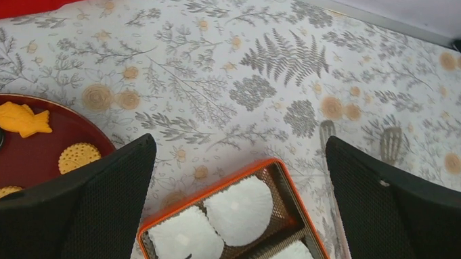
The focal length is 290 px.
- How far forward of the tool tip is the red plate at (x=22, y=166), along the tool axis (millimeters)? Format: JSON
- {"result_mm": 84}
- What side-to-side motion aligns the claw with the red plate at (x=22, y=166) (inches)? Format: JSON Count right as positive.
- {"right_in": -10.7}
